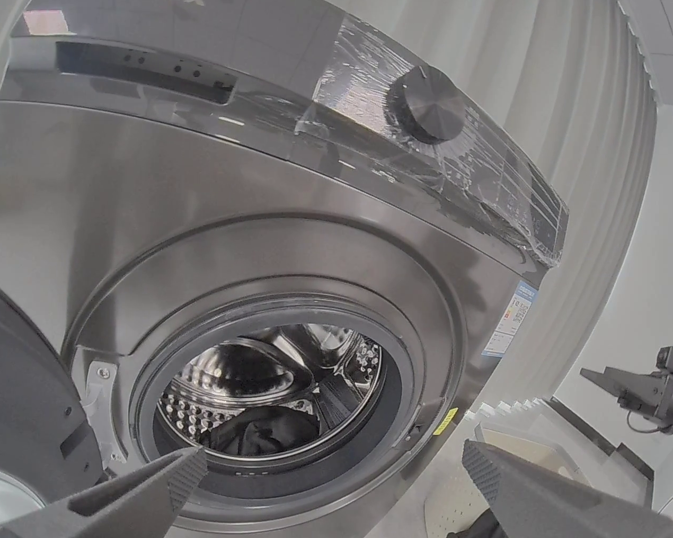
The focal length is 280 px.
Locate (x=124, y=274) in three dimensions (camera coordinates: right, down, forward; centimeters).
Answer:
(-14.4, 0.0, 15.8)

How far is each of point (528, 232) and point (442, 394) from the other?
231 millimetres

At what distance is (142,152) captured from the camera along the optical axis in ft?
0.455

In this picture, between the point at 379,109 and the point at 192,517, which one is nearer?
the point at 379,109

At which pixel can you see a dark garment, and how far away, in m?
(259,429), 0.417 m

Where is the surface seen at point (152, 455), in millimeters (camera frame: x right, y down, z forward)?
(-187, 182, 203)

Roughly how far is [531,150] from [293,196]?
1015mm

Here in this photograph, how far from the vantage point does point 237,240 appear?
18.4 centimetres

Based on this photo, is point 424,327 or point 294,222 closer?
point 294,222

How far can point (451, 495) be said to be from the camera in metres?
0.549

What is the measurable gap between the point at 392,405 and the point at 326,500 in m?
0.202

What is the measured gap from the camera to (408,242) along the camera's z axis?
228 mm

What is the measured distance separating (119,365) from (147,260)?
9.7 cm

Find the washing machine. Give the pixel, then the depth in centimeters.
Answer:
(242, 223), 18.0 centimeters

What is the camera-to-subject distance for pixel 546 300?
1190 mm

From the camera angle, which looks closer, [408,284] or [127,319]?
[127,319]

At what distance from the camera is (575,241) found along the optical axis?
1131 millimetres

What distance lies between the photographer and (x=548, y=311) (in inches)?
48.89

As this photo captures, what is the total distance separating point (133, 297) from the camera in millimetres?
167
